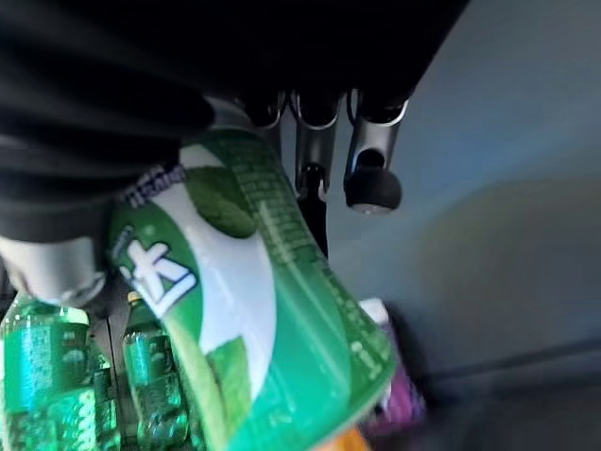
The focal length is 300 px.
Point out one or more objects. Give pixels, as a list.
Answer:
- green cup [254,311]

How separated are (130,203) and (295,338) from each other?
0.148 feet

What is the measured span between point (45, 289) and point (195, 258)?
1.57 inches

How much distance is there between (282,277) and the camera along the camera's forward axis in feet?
0.204

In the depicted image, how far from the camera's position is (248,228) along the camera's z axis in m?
0.064

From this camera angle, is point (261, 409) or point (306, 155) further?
point (306, 155)

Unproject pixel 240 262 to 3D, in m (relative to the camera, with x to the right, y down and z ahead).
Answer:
(-0.012, 0.008, 0.061)

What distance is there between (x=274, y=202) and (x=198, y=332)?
0.033 metres

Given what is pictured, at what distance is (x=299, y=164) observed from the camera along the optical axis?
0.131 m

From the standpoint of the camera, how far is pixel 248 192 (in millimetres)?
67

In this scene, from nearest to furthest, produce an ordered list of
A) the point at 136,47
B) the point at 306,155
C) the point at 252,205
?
the point at 136,47 → the point at 252,205 → the point at 306,155

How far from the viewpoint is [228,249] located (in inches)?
2.42

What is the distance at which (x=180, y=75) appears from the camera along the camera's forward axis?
5.3cm

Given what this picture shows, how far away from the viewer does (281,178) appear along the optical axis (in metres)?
0.077

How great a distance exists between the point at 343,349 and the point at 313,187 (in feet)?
0.260

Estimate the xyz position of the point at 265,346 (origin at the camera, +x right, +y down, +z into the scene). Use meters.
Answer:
(-0.007, 0.024, 0.057)

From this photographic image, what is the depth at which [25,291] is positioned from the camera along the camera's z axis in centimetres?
6.9
